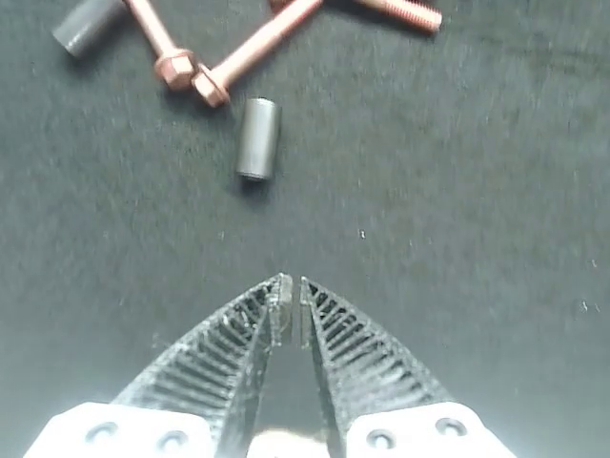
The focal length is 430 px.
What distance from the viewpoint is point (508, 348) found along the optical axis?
19.7cm

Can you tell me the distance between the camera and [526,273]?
0.20 metres

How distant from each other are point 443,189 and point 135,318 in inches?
6.36

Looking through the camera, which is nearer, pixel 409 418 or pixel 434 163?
pixel 409 418

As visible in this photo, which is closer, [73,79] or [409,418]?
[409,418]

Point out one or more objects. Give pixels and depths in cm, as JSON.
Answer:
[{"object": "bolts", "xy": [257, 47], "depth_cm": 20.8}]

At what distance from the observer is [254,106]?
202 mm

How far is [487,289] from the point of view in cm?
20.0

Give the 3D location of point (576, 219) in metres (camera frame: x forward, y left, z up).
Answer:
(0.199, -0.125, 0.001)

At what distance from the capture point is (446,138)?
0.676 ft

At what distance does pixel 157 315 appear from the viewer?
21.3 cm

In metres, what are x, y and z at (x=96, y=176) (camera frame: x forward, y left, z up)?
(0.222, 0.104, 0.024)

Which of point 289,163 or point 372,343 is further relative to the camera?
point 289,163

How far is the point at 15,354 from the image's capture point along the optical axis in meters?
0.22

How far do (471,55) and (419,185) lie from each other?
67mm

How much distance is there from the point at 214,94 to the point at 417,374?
163 mm

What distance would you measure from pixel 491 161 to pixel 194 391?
172mm

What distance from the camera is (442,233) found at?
0.20 m
